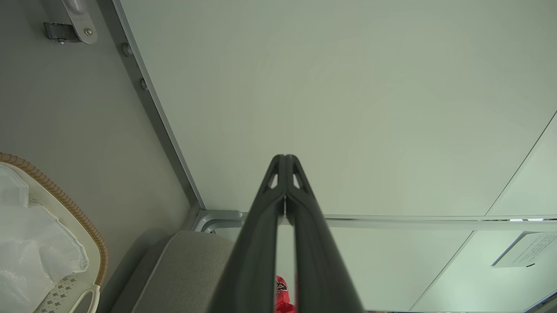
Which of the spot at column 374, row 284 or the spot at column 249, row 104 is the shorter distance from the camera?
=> The spot at column 249, row 104.
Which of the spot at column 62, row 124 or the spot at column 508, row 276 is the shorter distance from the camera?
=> The spot at column 62, row 124.
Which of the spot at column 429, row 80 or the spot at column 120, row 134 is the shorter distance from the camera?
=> The spot at column 429, row 80.
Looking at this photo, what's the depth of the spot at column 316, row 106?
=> 58.8 centimeters.
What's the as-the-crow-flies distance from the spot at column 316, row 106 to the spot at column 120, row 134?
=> 55.5 centimeters.
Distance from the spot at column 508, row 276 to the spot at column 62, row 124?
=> 171.2 centimeters.
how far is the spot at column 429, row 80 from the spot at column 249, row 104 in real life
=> 46.3 centimeters.
